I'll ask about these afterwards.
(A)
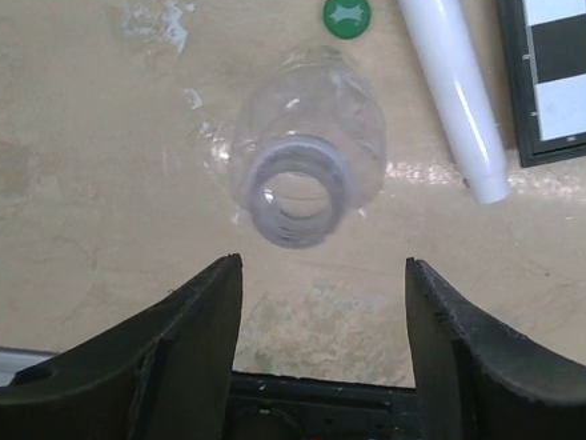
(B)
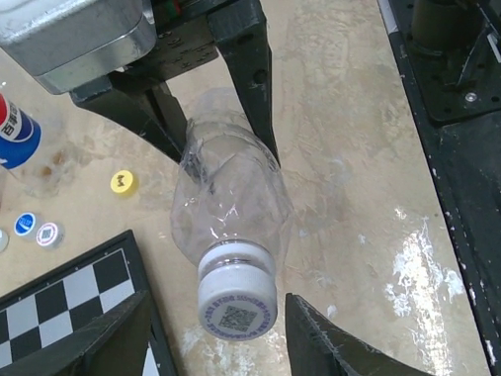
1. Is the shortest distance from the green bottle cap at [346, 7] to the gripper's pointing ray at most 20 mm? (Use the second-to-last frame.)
no
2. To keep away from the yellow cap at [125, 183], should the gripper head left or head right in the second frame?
right
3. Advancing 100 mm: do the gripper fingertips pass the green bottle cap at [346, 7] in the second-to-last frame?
no
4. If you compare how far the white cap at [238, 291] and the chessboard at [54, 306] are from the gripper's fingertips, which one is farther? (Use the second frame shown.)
chessboard
